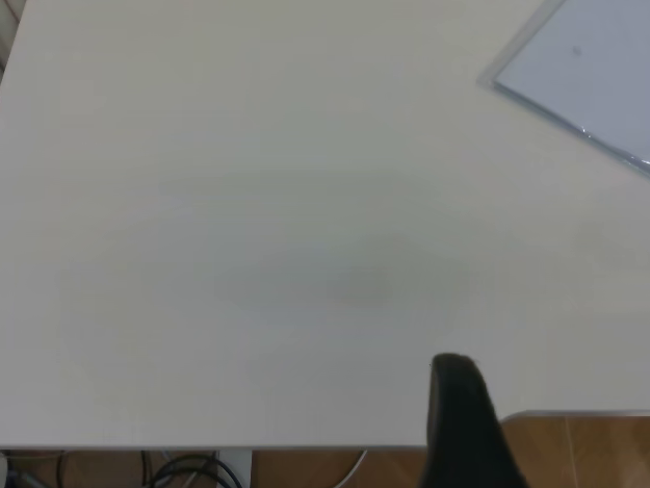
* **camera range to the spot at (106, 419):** 46 cm
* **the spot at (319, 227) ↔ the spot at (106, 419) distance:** 22 cm
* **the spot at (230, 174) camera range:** 55 cm
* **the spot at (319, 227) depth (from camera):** 52 cm
